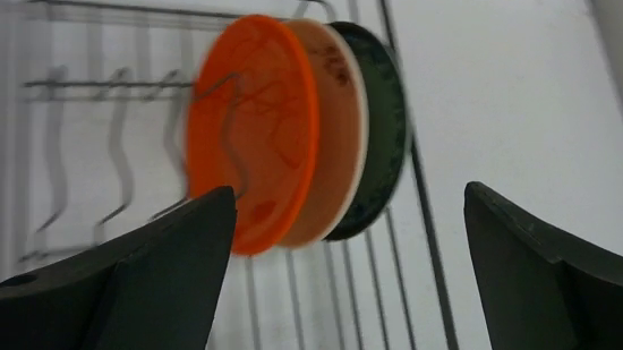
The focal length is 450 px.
Should someone behind the camera, looking the same way, grab the rack seen at 111,19 with their left or right hand if they want to reach across their body?
[A] right [B] left
A

Would a gripper starting at the right edge of the image have more or less risk of hitting the rack seen at 111,19 than one at the left edge?
[A] more [B] less
B

